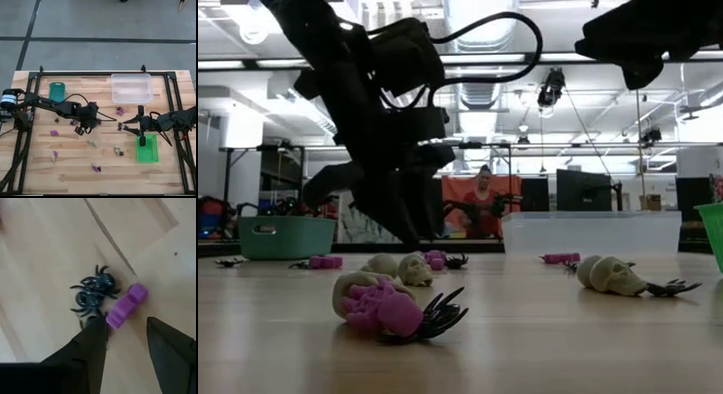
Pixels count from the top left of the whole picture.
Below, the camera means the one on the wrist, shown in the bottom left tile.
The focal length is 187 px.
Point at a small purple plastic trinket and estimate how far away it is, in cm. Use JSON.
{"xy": [126, 304], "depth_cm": 12.5}
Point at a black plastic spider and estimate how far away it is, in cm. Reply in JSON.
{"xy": [92, 294], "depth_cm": 13.9}
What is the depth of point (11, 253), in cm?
17.0
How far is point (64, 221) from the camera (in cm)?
15.3
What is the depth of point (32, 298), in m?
0.162
